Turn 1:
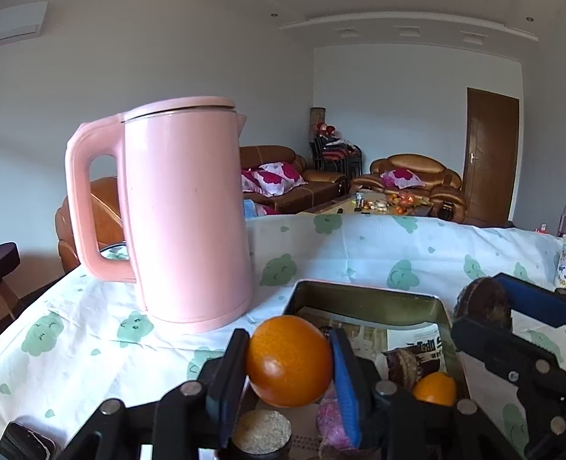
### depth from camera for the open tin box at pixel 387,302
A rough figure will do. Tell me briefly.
I'd estimate 25 cm.

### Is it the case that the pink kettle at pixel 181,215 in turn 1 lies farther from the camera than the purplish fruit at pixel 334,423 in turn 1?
Yes.

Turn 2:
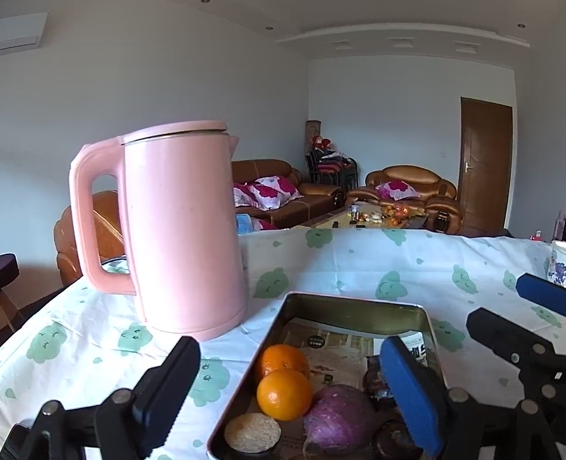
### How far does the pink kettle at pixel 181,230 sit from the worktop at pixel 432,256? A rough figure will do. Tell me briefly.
Around 39 cm, point to point.

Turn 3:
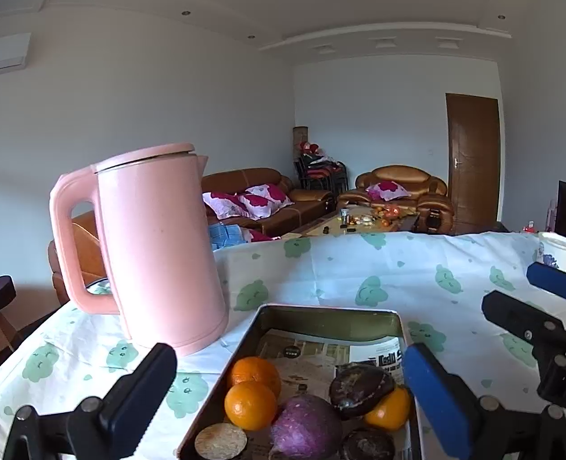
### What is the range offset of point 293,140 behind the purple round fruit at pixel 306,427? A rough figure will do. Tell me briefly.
Close to 455 cm.

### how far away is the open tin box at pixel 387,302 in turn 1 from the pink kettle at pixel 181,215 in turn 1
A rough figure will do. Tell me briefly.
roughly 21 cm

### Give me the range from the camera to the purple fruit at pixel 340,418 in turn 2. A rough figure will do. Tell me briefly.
Looks like 13 cm.

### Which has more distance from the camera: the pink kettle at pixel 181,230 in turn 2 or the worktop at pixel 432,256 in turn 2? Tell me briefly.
I'd go with the worktop.

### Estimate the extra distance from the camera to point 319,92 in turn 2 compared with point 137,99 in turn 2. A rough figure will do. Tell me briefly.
Estimated 230 cm.

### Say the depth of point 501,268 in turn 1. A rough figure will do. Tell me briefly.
I'd say 37 cm.

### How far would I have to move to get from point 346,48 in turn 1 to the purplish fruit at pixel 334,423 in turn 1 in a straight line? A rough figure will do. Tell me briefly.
My estimate is 509 cm.

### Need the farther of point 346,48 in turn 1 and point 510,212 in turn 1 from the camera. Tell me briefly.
Point 346,48 in turn 1 is further away.

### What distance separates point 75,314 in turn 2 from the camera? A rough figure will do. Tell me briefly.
I'd estimate 27 cm.

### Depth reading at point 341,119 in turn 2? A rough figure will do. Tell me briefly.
Maybe 434 cm.

